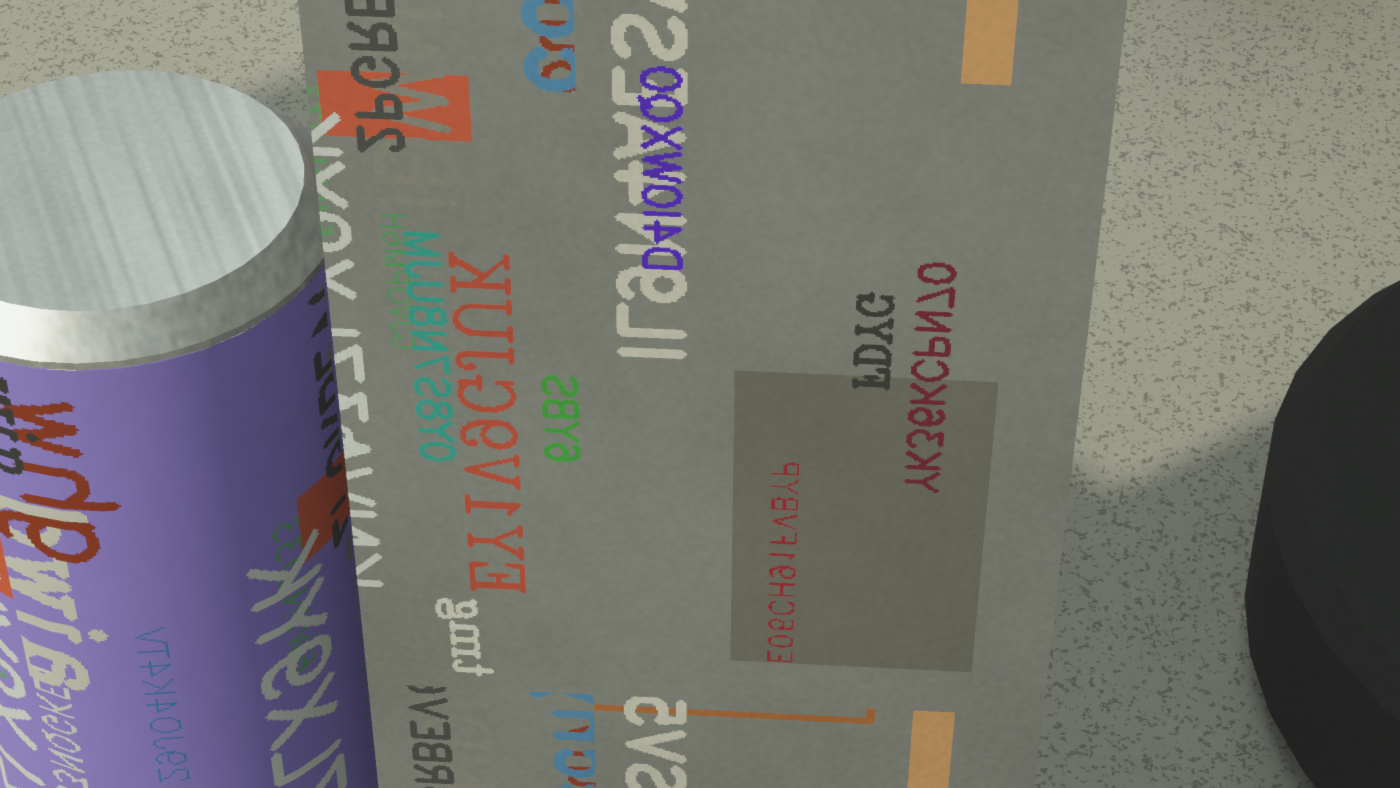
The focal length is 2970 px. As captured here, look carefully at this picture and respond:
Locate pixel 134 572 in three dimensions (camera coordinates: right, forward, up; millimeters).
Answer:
(-65, 344, -21)

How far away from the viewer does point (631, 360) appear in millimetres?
290

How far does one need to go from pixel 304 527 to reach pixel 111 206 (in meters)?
0.04

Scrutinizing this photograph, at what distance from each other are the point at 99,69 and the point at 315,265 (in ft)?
0.88

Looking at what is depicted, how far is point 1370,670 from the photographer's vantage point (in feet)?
1.39

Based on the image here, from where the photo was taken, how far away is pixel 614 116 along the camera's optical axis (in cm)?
27.1

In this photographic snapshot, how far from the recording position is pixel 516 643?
31.8cm

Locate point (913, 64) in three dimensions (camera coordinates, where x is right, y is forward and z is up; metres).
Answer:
(0.019, 0.265, 0.029)

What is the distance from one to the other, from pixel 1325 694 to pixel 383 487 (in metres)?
0.18

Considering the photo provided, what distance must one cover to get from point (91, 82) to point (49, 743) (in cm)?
8.2

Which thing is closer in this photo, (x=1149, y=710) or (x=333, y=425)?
(x=333, y=425)

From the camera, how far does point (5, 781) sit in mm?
385

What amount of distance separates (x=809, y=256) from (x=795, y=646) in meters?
0.05

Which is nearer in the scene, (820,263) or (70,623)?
(820,263)

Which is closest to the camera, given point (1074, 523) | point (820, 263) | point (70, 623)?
point (820, 263)

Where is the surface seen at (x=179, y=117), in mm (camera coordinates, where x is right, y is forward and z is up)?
(-61, 349, 32)

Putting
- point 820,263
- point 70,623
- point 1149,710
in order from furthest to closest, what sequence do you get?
1. point 1149,710
2. point 70,623
3. point 820,263

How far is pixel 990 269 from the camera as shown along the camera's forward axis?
0.917 feet

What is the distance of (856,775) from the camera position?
32.8 centimetres

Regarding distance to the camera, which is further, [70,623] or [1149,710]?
[1149,710]

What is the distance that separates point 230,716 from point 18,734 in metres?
0.03

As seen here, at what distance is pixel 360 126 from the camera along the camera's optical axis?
10.76 inches

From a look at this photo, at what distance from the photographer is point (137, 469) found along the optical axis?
1.093 feet
